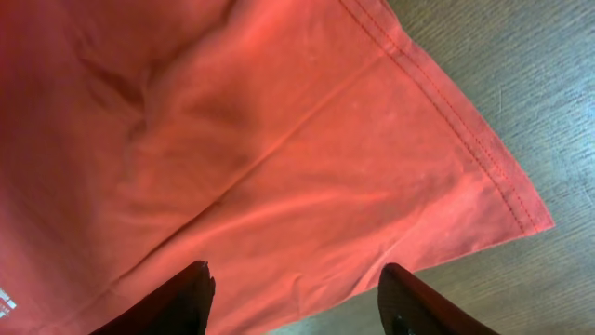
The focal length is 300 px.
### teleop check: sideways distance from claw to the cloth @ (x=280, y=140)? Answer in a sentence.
It comes to 10 millimeters to the left.

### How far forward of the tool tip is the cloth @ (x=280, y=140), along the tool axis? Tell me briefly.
104 millimeters more.

